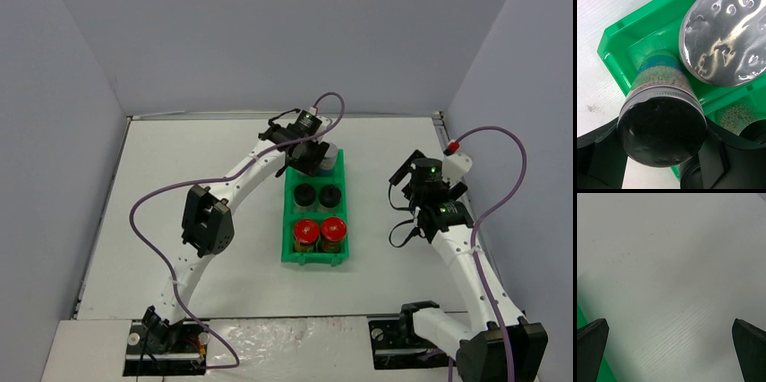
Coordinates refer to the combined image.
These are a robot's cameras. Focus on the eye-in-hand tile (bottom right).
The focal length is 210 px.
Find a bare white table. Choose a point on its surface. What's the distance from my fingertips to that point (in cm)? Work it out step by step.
Where the fingertips would meet: at (668, 324), depth ≈ 14.9 cm
Bare white table: at (676, 247), depth ≈ 37.1 cm
Forward = object depth - fingertip depth = 37.1 - 14.9 = 22.2 cm
Right of the fingertips ≈ 1.3 cm
Down from the fingertips ≈ -10.3 cm
Straight-line distance = √(forward² + right² + down²) = √(22.2² + 1.3² + (-10.3)²) = 24.5 cm
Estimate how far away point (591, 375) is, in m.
0.119
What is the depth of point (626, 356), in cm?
36.0
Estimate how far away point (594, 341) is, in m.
0.124
